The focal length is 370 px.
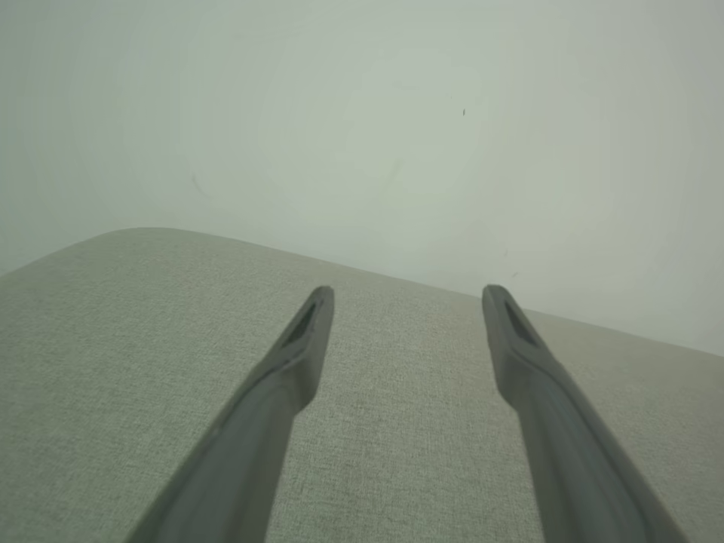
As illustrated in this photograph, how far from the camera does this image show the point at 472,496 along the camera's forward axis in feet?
0.726

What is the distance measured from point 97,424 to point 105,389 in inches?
1.16

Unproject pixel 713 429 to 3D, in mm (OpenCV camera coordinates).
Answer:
(361, 163, 320)

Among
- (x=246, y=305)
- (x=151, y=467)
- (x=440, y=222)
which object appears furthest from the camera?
(x=440, y=222)

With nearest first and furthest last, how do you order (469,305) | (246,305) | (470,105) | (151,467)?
(151,467) → (246,305) → (469,305) → (470,105)

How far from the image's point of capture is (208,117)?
0.627 m

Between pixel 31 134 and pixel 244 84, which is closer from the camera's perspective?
pixel 244 84

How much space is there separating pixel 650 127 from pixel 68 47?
946 mm

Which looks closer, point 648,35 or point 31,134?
point 648,35

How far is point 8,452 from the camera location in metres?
0.208

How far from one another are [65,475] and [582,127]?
0.731 m

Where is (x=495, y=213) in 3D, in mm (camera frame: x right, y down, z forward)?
(239, -106, 637)

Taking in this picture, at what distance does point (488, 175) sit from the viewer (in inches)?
24.19

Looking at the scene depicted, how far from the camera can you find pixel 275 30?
1.881 ft

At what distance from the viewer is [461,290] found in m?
0.695

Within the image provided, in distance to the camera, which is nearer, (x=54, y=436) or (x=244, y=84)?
(x=54, y=436)

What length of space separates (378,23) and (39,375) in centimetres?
58.4

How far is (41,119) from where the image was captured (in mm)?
652

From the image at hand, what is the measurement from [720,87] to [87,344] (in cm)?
90.1

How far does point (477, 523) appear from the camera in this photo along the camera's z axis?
20.7 centimetres

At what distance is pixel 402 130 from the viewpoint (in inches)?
23.81

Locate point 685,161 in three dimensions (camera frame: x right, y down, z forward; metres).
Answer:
(0.563, -0.195, 0.571)

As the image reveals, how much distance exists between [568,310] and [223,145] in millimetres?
703
